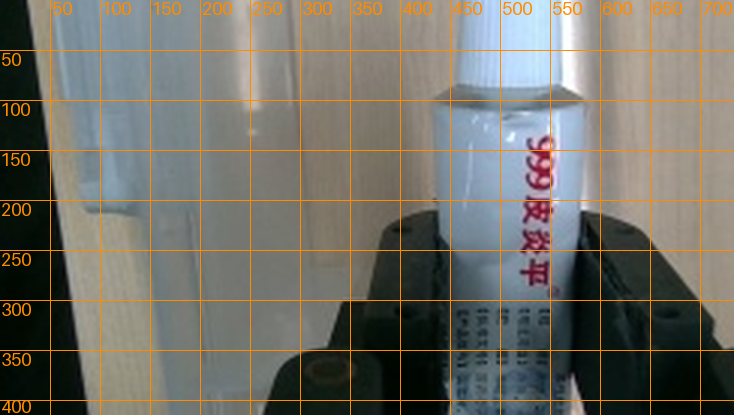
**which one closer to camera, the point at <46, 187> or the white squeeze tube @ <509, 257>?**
the white squeeze tube @ <509, 257>

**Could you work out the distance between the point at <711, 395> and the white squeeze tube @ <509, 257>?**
3.3 centimeters

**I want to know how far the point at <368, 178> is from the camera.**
20.4 centimeters

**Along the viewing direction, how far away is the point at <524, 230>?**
9.1 centimeters

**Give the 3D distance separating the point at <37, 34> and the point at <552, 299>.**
17.5 centimeters

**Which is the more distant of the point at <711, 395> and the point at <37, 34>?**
the point at <37, 34>

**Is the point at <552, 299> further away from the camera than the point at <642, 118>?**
no

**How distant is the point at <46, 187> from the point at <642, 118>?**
20.0 centimeters

